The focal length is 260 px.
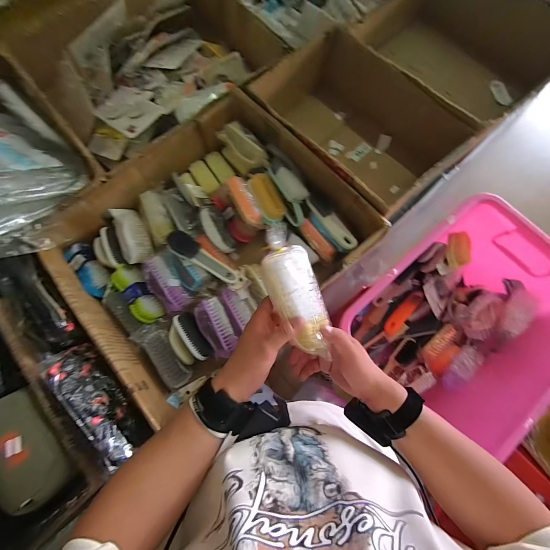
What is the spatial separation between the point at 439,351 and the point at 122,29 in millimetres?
1197

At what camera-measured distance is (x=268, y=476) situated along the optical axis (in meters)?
0.27

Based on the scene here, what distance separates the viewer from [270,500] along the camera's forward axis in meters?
0.24

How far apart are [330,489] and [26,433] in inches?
19.09

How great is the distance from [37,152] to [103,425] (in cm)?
59.0

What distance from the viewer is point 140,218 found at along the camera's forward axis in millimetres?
667

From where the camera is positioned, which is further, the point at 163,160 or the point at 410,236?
the point at 410,236

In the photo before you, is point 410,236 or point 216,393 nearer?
point 216,393

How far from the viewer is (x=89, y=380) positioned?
481mm

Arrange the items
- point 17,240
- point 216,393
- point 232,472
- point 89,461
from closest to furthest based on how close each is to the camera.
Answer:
point 232,472, point 216,393, point 89,461, point 17,240

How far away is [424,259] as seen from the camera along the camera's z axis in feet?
2.46

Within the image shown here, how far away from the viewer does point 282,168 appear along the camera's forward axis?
0.61m

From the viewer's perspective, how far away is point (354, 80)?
70.6 centimetres

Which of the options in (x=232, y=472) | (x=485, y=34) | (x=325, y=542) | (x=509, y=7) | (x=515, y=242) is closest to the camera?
(x=325, y=542)

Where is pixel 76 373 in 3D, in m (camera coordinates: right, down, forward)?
(-0.361, 0.179, 0.477)

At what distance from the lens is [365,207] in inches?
21.60

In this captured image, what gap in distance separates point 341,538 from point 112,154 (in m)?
0.83

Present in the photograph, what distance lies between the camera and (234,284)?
579 millimetres

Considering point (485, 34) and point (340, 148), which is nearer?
point (340, 148)

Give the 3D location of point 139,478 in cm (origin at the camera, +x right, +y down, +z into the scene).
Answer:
(-14.5, 21.7, 28.1)

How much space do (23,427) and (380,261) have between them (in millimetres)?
1194

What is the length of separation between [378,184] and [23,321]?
0.87 m

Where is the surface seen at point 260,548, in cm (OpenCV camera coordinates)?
(-1.1, 20.2, 19.4)
